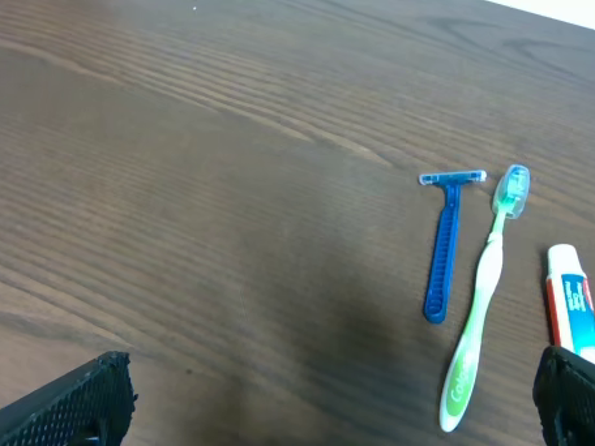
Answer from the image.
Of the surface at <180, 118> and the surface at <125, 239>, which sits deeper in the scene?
the surface at <180, 118>
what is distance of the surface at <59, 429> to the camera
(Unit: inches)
3.0 inches
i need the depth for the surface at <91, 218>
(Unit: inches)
10.1 inches
